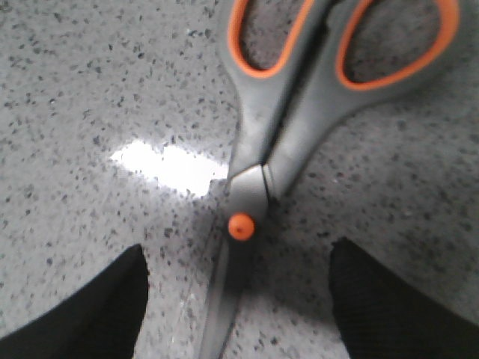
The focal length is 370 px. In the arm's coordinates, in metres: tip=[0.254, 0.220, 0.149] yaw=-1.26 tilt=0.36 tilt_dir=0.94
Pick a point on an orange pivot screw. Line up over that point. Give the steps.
Orange pivot screw: pixel (242, 224)
Spot straight below the gripper: (258, 248)
Offset right in the image ≈ -0.006 m
Offset up in the image ≈ 0.010 m
Image right, in the arm's axes = (cos(yaw), sin(yaw)) = (cos(-1.26), sin(-1.26)) = (0.306, -0.952)
Image up, in the arm's axes = (-sin(yaw), cos(yaw)) = (0.952, 0.306)
Move = offset right × image right + offset up × image up = -0.006 × (0.306, -0.952) + 0.010 × (0.952, 0.306) = (0.008, 0.009) m
Goal = tip + move = (0.254, 0.220) + (0.008, 0.009) = (0.262, 0.229) m
Length of the move = √(0.008² + 0.009²) = 0.012 m
Lined up to begin with (within 0.02 m)? 0.012 < 0.02, so yes
